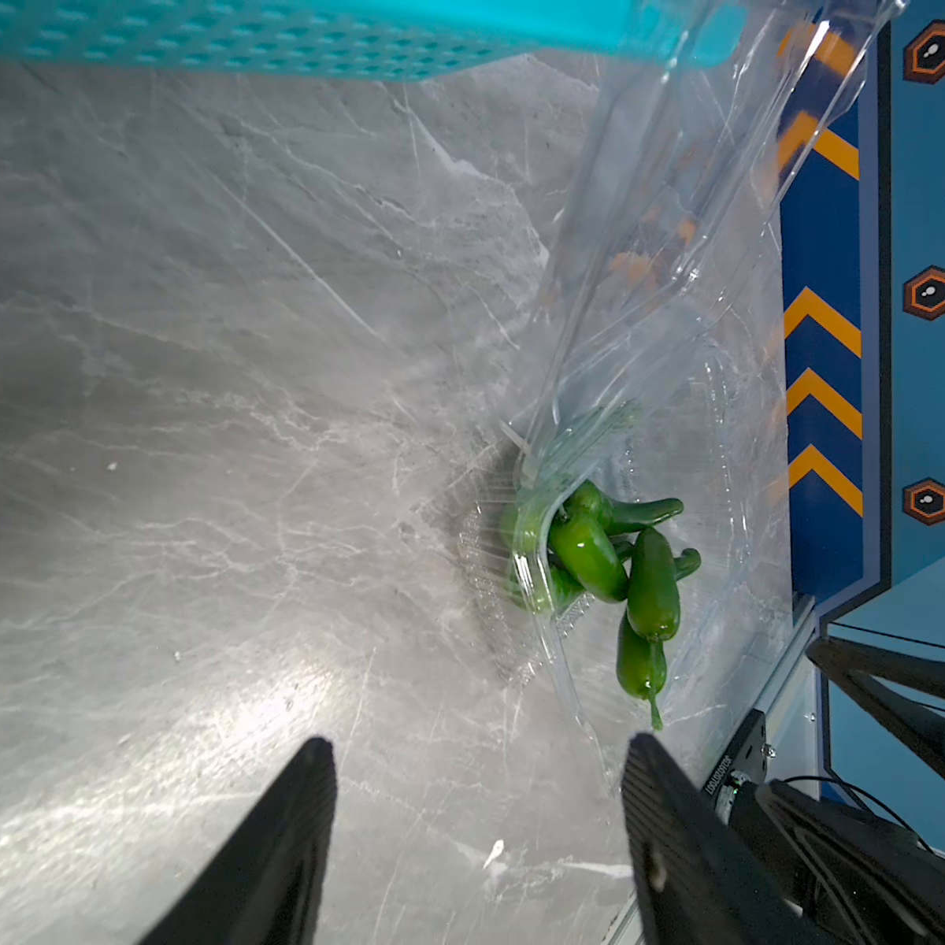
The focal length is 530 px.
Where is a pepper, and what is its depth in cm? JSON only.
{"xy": [655, 592], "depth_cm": 24.7}
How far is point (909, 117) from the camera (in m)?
0.490
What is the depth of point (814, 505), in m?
0.619
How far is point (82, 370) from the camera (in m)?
0.131
